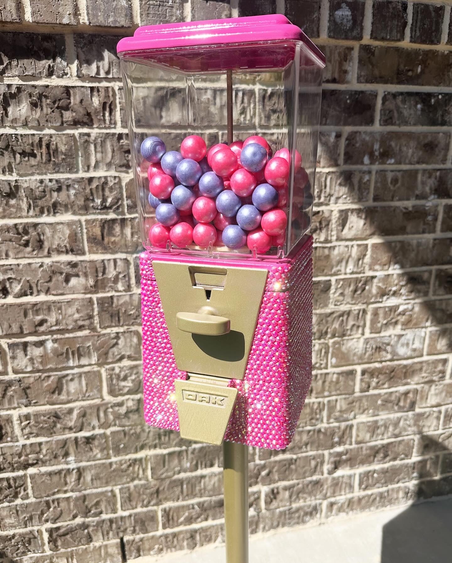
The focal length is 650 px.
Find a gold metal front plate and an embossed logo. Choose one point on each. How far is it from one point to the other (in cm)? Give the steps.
Gold metal front plate: at (211, 315), depth ≈ 66.4 cm
Embossed logo: at (203, 398), depth ≈ 68.5 cm
Offset in the image plane ≈ 8.9 cm
Depth offset = 68.5 − 66.4 = 2.1 cm
Straight-line distance = √(offset in the image plane² + depth offset²) = √(8.9² + 2.1²) = 9.1 cm
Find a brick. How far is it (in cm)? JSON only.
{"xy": [74, 350], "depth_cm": 96.2}
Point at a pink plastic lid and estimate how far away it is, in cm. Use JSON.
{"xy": [216, 34], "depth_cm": 61.4}
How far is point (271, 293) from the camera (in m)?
0.652
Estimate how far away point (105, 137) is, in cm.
88.7
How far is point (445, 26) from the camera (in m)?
0.923
